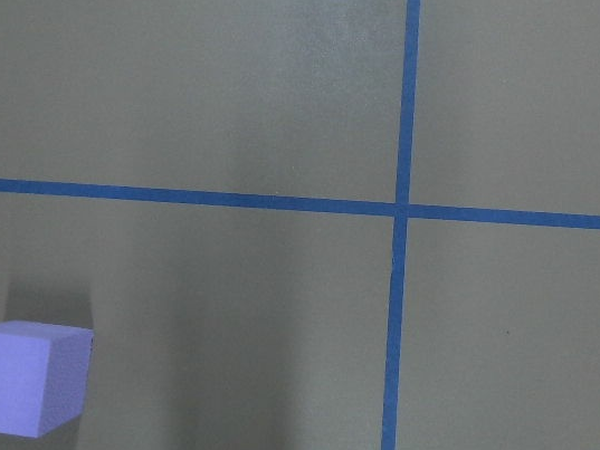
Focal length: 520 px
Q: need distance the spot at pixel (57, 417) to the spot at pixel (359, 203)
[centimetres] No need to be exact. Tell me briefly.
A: About 25 cm apart.
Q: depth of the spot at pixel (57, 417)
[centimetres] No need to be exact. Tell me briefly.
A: Somewhere near 34 cm.
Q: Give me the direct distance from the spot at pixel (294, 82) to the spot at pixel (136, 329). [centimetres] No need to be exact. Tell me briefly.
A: About 22 cm apart.
